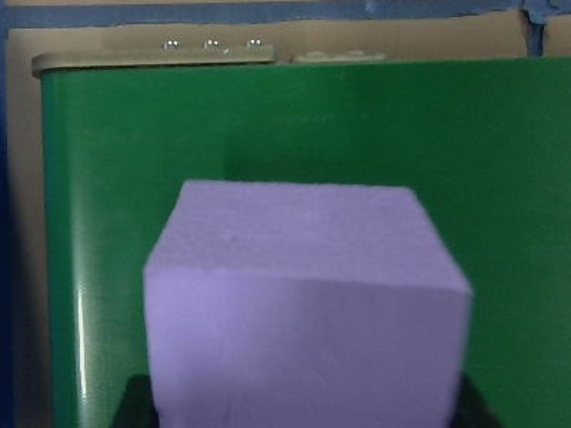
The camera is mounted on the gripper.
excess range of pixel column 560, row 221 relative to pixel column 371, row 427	4.1 in
